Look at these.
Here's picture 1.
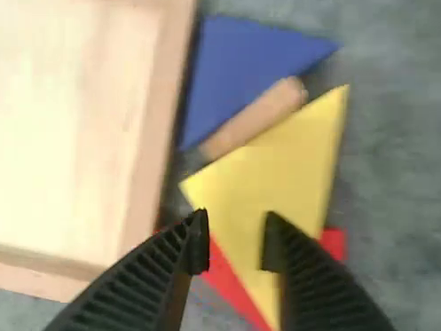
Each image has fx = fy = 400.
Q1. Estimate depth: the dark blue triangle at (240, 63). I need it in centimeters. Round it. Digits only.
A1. 15

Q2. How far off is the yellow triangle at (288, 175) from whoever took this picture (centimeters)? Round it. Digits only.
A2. 15

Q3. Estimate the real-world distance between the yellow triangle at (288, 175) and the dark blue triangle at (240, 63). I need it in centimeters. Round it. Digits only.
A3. 5

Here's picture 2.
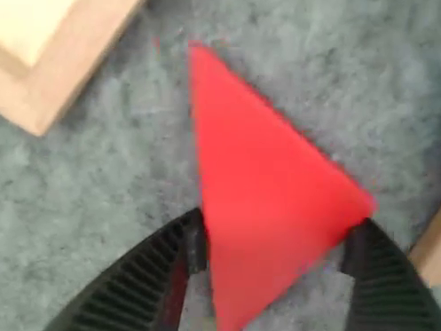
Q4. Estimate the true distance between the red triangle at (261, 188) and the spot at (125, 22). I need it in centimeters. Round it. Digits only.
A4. 6

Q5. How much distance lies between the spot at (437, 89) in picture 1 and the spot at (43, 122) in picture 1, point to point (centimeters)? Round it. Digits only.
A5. 15

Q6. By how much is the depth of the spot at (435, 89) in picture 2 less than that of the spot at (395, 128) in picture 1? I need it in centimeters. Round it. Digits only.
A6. 4

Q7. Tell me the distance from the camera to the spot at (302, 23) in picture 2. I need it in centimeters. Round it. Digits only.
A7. 10

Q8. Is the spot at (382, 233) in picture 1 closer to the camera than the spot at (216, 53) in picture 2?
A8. no

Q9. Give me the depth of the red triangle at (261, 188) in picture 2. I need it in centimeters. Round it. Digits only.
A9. 12

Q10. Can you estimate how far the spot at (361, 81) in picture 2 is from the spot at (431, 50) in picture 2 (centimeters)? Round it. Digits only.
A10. 2

